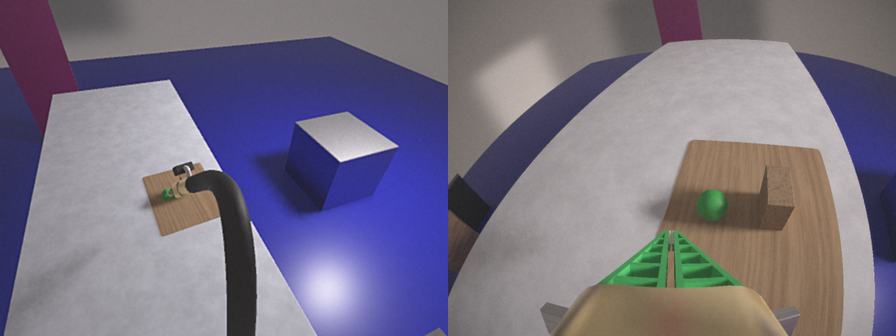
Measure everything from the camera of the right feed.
[request] How long is a straight line from the fingertips to the box at pixel 776,198 (inches)? Leave out the unit.
[reply] 5.1
[request] Work out how much the end effector should move sideways and vertically to point at the ball at pixel 712,205. Use inches. Leave out the unit. Count right and down as positive.
[reply] +2.0, -0.2
[request] What's the camera depth reading for the ball at pixel 712,205 (inches)? Leave out the unit.
[reply] 9.7
